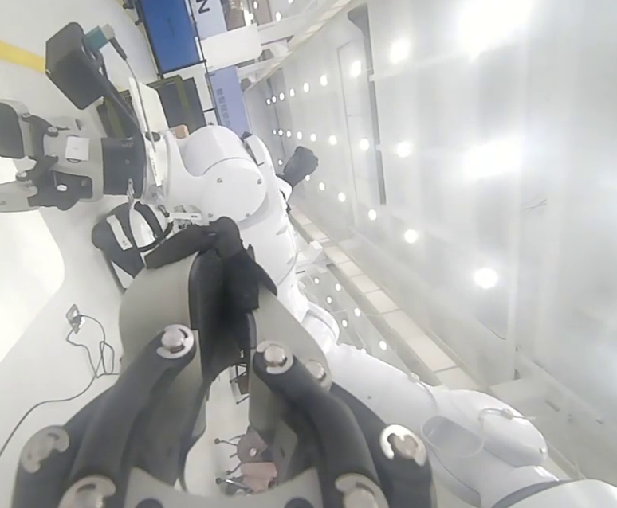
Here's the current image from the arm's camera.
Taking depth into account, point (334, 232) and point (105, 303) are 22.5 feet apart.
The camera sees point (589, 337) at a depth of 17.5 feet.
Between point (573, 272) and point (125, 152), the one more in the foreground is point (125, 152).
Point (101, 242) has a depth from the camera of 6.7 feet.
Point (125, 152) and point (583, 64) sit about 18.4 feet from each other.
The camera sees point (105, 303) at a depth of 6.4 feet.
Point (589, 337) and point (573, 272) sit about 2.8 feet from each other.
